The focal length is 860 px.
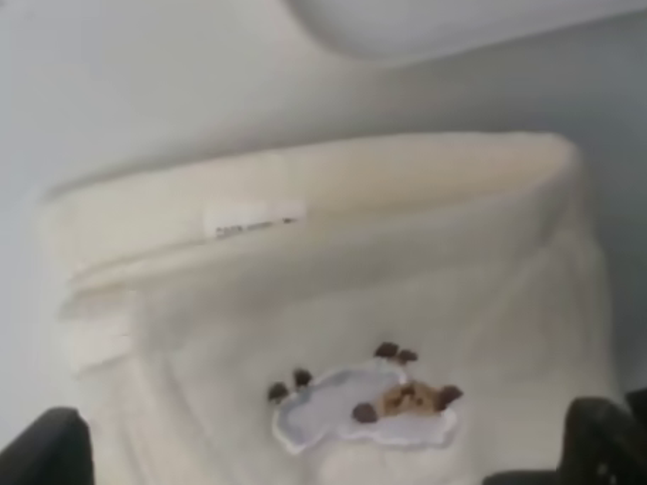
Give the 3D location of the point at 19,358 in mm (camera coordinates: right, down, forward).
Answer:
(-80, 30, 225)

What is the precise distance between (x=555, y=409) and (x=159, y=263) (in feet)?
0.37

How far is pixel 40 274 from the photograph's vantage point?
22.2 cm

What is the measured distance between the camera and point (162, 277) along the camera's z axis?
0.22m

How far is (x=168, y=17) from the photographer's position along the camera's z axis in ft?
0.71

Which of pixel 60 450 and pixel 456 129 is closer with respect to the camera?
pixel 60 450

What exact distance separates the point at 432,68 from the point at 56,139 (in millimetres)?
104

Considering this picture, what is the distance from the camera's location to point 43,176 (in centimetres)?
21.6

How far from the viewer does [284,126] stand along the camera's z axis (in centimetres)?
23.3

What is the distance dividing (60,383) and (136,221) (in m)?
0.05

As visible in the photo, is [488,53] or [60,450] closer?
[60,450]

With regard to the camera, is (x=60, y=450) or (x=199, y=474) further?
(x=199, y=474)

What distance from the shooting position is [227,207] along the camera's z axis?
224 millimetres

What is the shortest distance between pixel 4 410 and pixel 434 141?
13.5 cm

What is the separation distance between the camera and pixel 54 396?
0.755 feet

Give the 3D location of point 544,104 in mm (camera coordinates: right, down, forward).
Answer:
(65, -41, 256)

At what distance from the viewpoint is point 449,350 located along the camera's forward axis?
9.04 inches

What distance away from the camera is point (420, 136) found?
0.23 metres

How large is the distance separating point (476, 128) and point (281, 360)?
0.09 m

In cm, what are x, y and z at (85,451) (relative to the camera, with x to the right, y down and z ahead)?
(-3.2, 2.9, 11.7)

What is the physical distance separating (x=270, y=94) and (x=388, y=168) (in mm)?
37
